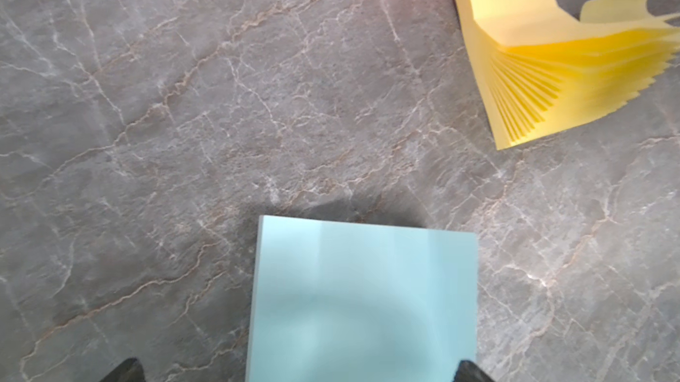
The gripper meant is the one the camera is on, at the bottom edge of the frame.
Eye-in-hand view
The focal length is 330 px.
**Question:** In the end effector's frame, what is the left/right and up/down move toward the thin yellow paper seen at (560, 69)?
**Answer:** 4.2 inches right, 2.8 inches up

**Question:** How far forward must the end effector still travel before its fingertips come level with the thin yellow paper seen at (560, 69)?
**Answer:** 3.0 inches

